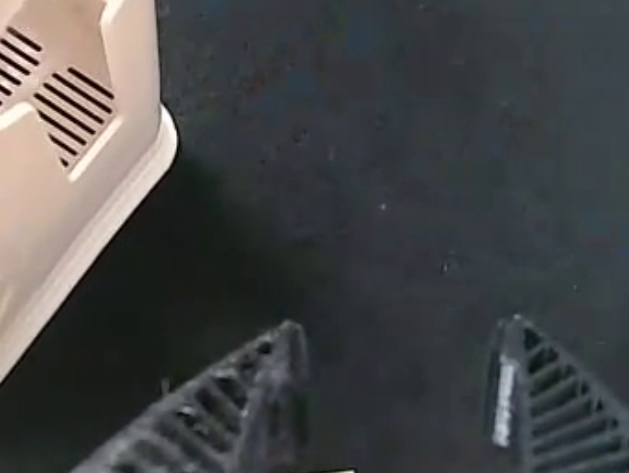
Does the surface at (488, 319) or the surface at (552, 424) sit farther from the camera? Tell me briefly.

The surface at (488, 319) is farther.

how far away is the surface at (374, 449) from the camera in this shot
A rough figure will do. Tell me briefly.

It's 26 cm away.

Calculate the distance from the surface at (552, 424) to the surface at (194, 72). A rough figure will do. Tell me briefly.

My estimate is 21 cm.

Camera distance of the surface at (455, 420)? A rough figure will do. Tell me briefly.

That's 26 cm.

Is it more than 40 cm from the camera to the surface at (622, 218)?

no

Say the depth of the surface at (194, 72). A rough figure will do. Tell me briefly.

Close to 29 cm.

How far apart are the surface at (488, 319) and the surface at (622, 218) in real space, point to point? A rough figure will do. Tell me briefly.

6 cm

